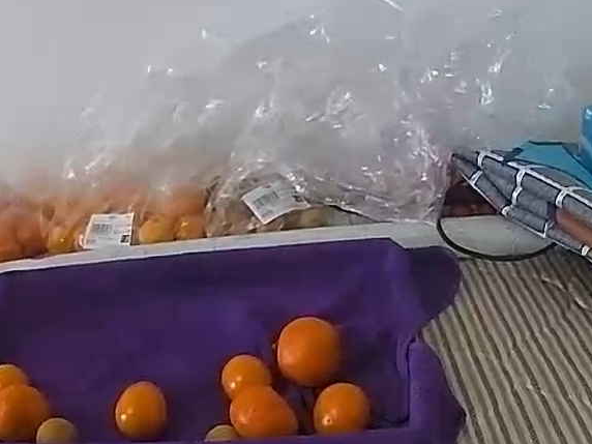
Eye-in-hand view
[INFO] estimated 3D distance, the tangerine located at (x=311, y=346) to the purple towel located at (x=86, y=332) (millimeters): 201
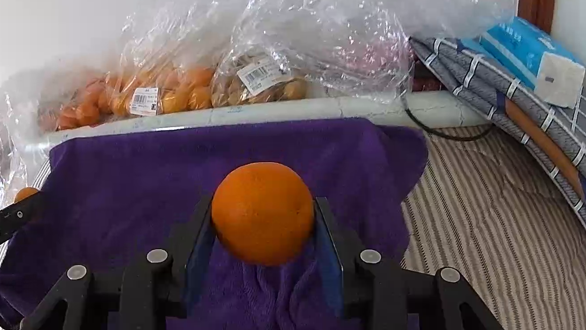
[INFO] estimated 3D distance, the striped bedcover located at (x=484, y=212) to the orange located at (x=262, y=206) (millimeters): 189
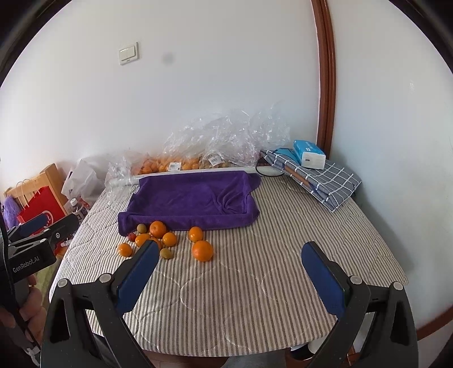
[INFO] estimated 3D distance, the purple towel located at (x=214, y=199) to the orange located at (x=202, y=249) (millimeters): 182
